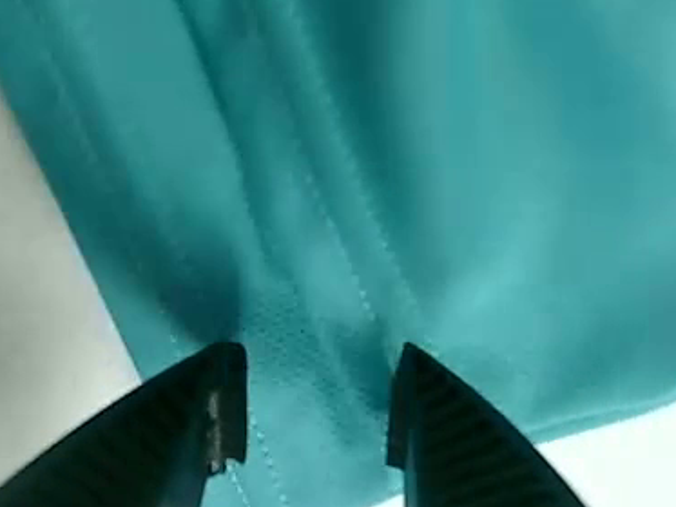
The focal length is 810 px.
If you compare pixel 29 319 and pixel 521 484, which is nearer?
pixel 521 484

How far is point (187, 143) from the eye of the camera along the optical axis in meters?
0.125

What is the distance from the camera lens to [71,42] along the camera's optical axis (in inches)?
4.56

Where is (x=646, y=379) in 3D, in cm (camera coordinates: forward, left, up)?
(14.8, -5.4, -2.2)

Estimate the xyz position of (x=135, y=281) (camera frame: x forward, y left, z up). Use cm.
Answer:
(13.1, 3.3, -0.5)

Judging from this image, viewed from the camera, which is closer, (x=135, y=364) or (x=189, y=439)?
(x=189, y=439)

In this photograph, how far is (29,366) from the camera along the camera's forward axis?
134 mm

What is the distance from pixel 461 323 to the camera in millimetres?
143

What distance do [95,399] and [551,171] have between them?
8.7 cm

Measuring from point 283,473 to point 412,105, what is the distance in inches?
2.68

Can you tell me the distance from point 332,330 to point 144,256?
3.3 centimetres

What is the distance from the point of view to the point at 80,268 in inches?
5.08

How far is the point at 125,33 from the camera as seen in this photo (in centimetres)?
11.7

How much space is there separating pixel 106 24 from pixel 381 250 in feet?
0.182

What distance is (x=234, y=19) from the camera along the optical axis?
0.119m

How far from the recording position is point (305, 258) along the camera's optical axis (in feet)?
0.436

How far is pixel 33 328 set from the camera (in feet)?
0.432

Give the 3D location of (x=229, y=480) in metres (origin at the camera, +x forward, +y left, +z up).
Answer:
(0.146, 0.020, -0.041)
